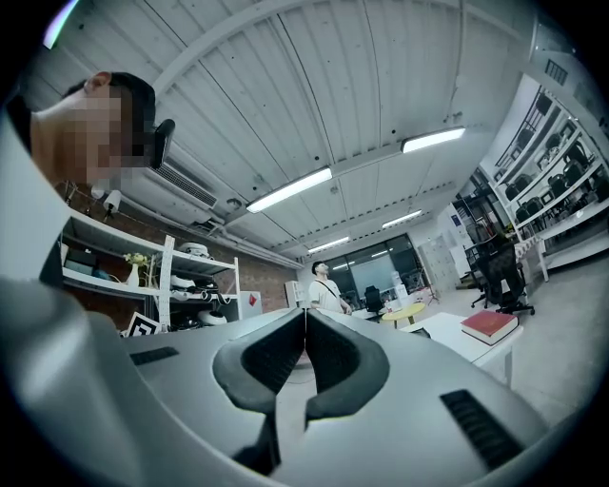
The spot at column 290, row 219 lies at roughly 10.5ft from the camera.
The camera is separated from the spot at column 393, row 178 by 8.3ft.
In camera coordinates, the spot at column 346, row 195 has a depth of 9.3ft.
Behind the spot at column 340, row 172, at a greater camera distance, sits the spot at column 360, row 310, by 8.2ft.
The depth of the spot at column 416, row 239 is 14.0ft.
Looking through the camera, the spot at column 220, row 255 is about 8.8ft away.
